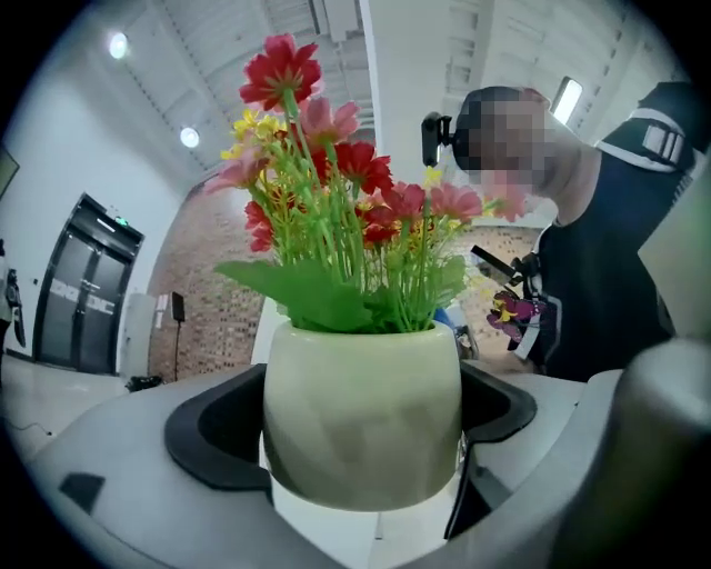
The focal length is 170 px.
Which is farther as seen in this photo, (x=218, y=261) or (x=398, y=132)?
(x=218, y=261)

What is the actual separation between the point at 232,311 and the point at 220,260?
93.7 centimetres

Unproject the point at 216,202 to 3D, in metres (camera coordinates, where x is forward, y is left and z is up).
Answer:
(2.738, 3.068, 1.704)

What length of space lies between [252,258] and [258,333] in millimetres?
1070

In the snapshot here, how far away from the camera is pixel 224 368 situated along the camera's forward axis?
156.6 cm

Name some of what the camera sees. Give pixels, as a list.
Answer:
- pot (363, 418)

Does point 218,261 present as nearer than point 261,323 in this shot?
No

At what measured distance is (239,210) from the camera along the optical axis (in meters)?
2.470

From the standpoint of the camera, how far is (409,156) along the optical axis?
112.2 centimetres

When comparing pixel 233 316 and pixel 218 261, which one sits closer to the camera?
pixel 233 316

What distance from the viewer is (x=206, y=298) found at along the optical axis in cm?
193.8

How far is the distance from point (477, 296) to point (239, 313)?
2707mm

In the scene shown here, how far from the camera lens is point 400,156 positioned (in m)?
1.126

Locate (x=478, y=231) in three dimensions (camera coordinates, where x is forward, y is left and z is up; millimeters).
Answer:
(1794, -1459, 632)

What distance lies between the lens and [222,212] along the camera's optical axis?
100.26 inches

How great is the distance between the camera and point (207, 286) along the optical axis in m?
2.005

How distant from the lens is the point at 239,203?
254.2 centimetres

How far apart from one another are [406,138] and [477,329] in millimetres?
1777
